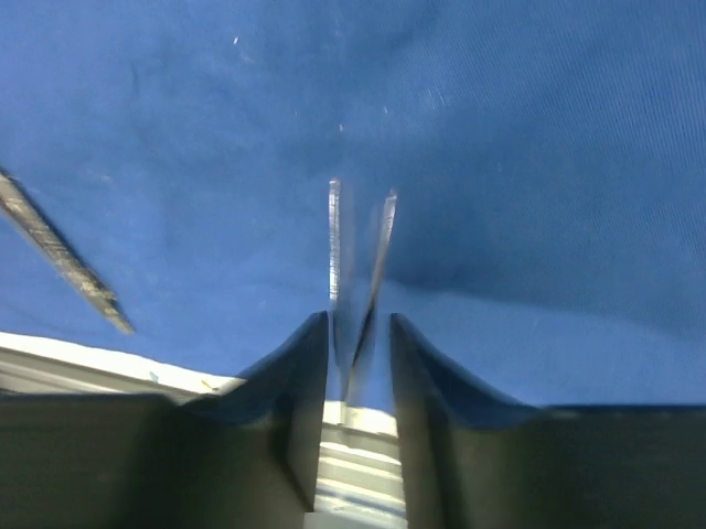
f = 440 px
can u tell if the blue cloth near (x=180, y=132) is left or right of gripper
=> Left
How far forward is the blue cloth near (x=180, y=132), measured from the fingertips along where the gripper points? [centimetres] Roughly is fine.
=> ~5 centimetres
